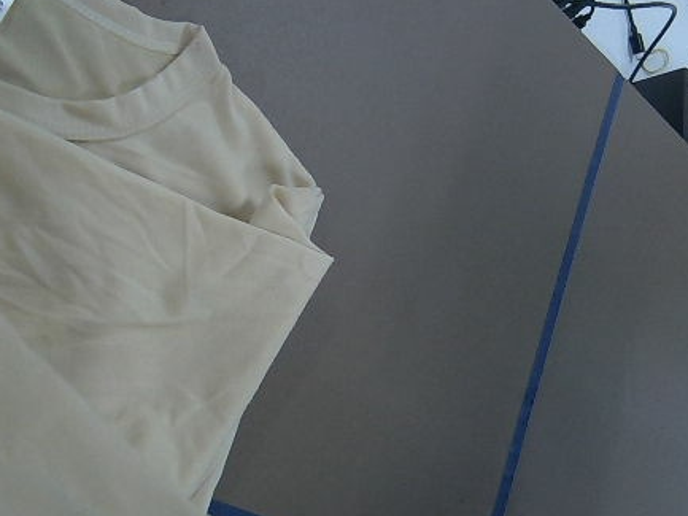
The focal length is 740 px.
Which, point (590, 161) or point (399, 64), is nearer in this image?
point (399, 64)

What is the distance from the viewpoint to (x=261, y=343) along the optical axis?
0.348 m

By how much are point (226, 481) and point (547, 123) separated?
0.330 metres

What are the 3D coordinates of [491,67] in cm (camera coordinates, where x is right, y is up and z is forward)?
(9.8, 12.7, 49.1)

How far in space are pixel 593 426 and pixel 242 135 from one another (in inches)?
12.98

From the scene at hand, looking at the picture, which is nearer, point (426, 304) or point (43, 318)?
point (43, 318)

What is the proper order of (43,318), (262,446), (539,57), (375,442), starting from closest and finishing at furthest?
1. (43,318)
2. (262,446)
3. (375,442)
4. (539,57)

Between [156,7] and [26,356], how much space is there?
0.174 m

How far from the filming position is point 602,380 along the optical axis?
0.535 meters

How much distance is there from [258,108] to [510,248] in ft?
0.666

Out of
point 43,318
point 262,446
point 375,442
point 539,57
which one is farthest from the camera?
point 539,57

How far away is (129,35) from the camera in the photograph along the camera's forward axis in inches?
13.50

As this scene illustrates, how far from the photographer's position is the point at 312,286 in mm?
360

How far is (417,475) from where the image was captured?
426mm

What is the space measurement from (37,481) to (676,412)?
1.609 ft

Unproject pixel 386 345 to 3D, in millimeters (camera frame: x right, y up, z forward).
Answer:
(24, -50, 420)

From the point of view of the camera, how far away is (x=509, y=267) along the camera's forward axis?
48.6 cm

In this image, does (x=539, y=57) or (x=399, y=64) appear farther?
(x=539, y=57)

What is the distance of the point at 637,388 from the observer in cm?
56.1

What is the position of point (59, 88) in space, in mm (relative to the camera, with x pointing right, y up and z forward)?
(-124, 74, 322)

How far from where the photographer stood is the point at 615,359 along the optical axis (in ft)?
1.793

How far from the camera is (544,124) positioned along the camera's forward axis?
519 mm

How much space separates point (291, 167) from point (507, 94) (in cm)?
19.0
